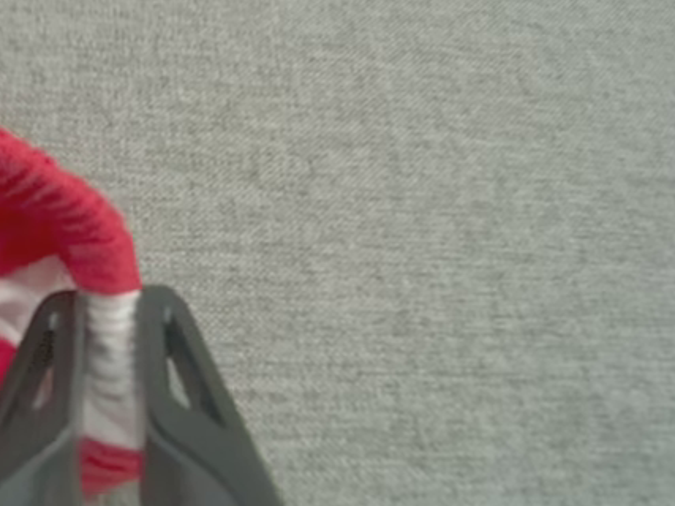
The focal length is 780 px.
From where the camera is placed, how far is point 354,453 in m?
0.12

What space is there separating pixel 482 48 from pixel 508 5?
1.8cm

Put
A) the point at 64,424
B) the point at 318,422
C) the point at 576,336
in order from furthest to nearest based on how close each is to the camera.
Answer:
the point at 576,336, the point at 318,422, the point at 64,424

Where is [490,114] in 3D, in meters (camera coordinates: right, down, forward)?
(0.029, -0.027, 0.171)

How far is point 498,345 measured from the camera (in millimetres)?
141

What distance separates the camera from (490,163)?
16.3 centimetres

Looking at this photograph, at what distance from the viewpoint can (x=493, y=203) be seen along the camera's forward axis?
0.516ft

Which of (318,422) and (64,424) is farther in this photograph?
(318,422)

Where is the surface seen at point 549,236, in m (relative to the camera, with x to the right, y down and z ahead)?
(0.036, -0.003, 0.158)

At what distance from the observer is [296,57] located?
0.527 feet

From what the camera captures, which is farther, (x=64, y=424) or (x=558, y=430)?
(x=558, y=430)

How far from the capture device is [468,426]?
0.13 meters

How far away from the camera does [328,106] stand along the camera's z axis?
6.14 inches

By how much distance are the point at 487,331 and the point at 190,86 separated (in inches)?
2.63

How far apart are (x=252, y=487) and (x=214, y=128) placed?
3.34 inches

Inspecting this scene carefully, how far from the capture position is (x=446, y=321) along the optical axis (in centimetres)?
13.9

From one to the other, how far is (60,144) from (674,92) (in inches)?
5.26

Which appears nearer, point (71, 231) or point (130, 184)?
point (71, 231)

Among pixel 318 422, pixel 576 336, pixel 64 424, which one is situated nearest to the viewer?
pixel 64 424

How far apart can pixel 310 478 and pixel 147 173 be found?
2.21 inches

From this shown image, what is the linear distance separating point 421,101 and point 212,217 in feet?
0.18

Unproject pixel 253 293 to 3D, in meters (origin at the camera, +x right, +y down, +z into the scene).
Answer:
(-0.013, 0.007, 0.128)

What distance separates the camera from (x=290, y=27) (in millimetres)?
165
